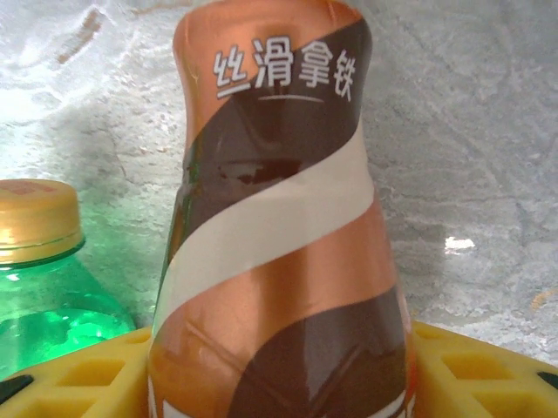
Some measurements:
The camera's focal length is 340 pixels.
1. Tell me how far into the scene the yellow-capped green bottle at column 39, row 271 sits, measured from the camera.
about 9.6 cm
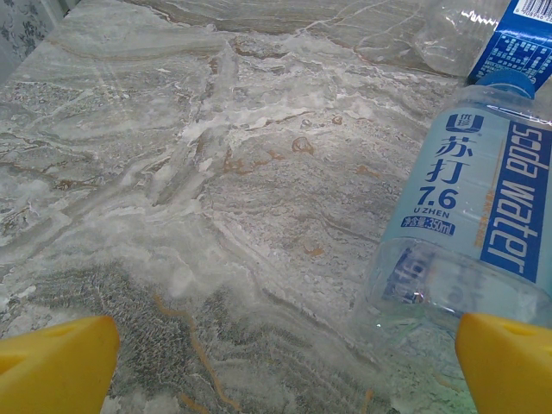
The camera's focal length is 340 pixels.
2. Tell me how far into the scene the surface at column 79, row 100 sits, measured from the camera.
about 24.6 cm
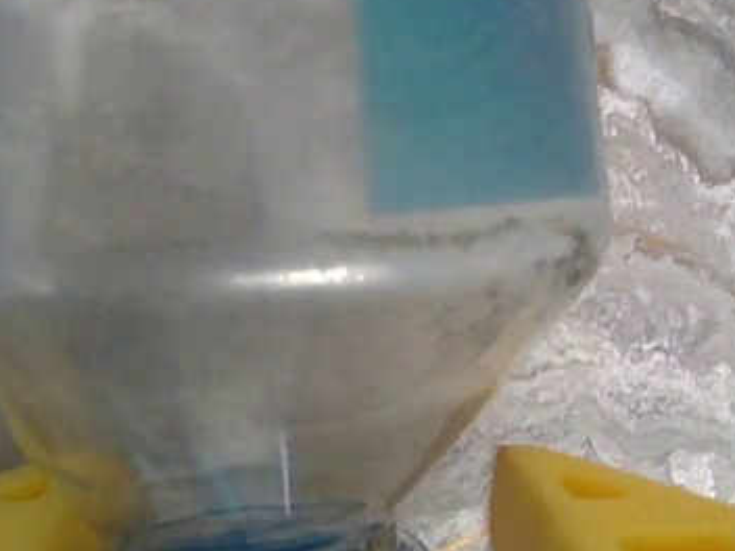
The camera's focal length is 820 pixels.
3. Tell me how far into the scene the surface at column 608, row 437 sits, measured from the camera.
about 12.6 cm
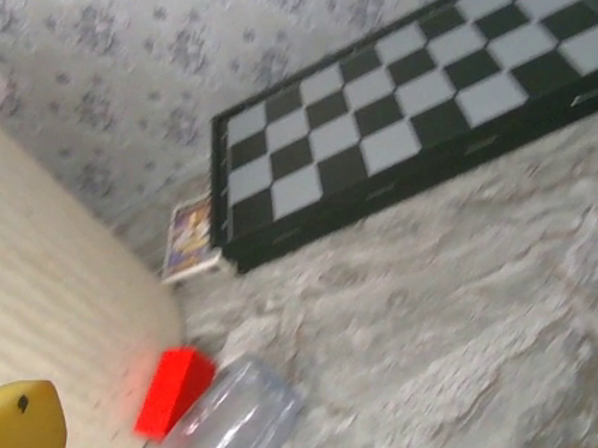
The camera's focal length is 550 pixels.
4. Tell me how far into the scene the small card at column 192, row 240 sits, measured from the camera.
about 49.2 cm
